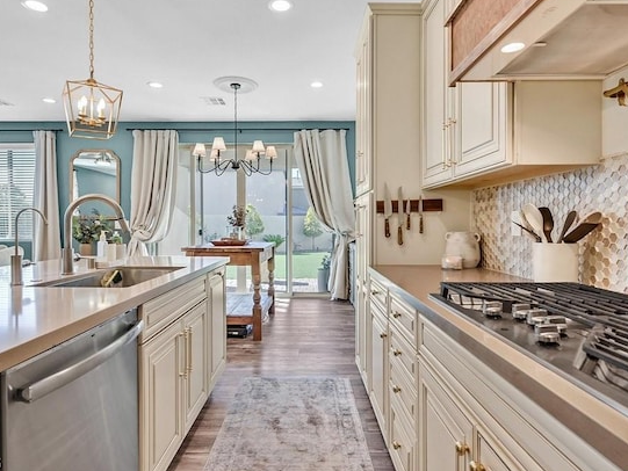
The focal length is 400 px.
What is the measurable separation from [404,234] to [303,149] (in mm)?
3808

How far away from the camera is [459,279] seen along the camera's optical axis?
1.90 metres

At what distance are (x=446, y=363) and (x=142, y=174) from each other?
5801mm

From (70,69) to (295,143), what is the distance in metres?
2.99

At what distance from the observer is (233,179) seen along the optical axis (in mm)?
6164

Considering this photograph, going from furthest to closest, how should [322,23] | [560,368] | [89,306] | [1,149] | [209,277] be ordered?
[1,149] > [322,23] > [209,277] > [89,306] > [560,368]

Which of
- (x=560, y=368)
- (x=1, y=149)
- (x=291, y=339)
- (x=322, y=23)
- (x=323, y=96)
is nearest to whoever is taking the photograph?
(x=560, y=368)

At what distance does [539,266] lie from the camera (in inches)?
64.3

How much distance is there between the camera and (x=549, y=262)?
159cm

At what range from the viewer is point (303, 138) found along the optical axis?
5975mm

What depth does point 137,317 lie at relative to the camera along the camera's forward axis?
1.48m

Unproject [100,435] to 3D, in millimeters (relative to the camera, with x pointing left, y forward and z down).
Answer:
(654, 1215, 612)

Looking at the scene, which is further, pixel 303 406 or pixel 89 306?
pixel 303 406

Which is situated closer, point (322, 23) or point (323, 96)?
point (322, 23)

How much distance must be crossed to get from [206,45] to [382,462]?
338 cm

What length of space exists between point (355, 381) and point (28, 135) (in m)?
6.18

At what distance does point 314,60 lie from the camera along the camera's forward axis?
3.77 metres

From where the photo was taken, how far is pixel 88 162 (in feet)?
20.2

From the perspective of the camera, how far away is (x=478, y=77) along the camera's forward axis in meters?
1.40

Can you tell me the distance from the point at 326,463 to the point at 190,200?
16.3ft

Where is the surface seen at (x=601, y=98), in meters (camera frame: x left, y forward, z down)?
(-1.06, 1.48, -0.51)

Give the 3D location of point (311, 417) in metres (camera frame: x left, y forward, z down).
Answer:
(0.02, 2.44, 1.10)

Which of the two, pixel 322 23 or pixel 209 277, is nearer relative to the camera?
pixel 209 277
